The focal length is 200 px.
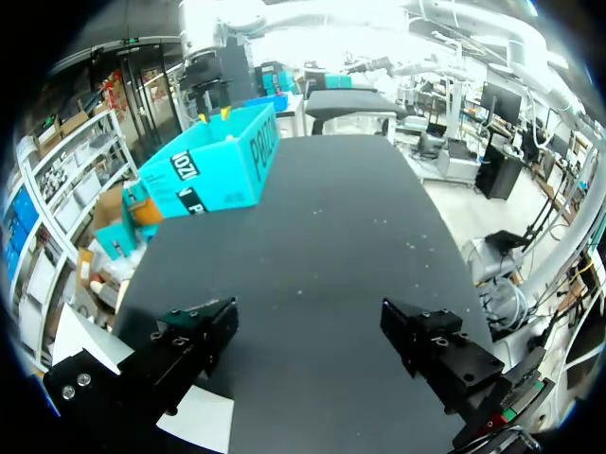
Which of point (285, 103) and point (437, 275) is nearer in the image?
point (437, 275)

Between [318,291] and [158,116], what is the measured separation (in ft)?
14.05

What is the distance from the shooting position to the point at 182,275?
313 mm

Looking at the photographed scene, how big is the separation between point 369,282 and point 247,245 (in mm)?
217

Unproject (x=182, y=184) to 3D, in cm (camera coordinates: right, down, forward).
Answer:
(-27.8, -10.5, 36.8)

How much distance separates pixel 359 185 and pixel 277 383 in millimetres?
415

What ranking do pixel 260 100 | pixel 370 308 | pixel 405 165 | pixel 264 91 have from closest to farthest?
pixel 370 308, pixel 405 165, pixel 260 100, pixel 264 91

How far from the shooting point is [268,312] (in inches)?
10.22

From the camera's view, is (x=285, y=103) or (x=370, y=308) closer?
(x=370, y=308)

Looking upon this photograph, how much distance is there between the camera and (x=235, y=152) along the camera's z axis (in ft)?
1.08

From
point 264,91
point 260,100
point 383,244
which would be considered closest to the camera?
point 383,244

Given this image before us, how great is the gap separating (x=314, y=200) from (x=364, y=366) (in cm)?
32.2

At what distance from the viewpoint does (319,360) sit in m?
0.21

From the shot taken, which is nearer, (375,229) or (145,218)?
(375,229)

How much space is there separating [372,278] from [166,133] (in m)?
4.02

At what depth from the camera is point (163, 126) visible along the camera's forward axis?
256.1 centimetres

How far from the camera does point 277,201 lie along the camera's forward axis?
1.401 ft

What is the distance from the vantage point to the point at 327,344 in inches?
8.72

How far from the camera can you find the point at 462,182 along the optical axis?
1573mm

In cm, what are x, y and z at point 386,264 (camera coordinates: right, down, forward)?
(12.1, 4.9, 29.4)

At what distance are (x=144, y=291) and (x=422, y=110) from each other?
173.73 inches

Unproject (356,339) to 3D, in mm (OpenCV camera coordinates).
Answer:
(60, 134, 222)

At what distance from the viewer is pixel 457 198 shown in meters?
1.49
